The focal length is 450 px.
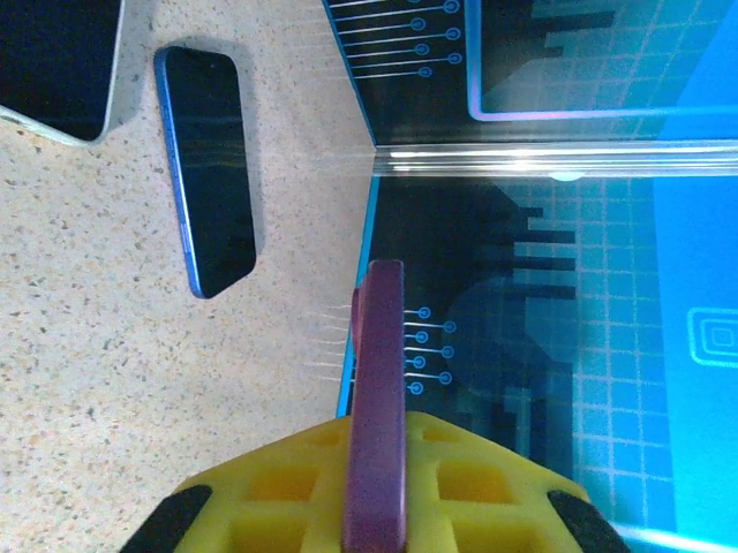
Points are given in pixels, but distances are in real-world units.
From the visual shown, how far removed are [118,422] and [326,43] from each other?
0.42m

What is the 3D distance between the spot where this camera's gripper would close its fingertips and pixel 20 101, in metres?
0.18

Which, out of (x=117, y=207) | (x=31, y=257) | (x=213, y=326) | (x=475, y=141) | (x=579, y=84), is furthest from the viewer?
(x=475, y=141)

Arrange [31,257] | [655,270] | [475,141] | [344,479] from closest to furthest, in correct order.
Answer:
[344,479] → [31,257] → [655,270] → [475,141]

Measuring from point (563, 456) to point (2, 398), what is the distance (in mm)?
582

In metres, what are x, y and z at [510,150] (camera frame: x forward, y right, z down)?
(0.699, 0.221, -0.196)

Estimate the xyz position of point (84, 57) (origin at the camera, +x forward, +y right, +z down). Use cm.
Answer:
(18.7, -12.0, -9.2)

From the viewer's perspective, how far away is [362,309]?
0.280 ft

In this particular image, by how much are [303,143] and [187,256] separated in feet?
0.69

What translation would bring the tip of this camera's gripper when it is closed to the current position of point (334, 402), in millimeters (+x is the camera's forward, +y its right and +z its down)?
(474, -44, 126)

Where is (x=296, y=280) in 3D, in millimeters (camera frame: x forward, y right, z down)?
(436, -70, 5)

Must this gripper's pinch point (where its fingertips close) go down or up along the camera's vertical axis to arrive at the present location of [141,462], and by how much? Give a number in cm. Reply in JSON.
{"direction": "down", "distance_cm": 6.8}

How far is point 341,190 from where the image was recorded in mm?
552

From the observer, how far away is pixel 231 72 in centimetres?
29.0

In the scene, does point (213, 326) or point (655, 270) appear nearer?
point (213, 326)

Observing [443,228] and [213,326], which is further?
[443,228]

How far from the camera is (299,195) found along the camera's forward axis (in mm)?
430

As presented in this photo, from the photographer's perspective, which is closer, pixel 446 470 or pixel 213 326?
pixel 446 470

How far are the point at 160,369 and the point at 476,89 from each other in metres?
0.54

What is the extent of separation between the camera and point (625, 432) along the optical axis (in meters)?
0.56

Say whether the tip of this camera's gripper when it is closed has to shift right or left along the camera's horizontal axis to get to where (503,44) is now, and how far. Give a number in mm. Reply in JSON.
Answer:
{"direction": "right", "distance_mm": 159}

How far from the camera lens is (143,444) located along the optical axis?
0.804 ft

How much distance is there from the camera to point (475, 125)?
0.67 meters

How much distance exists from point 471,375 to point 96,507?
0.49 metres

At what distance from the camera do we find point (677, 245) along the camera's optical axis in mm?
622

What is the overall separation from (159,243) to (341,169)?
0.33 metres

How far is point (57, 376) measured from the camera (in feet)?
0.63
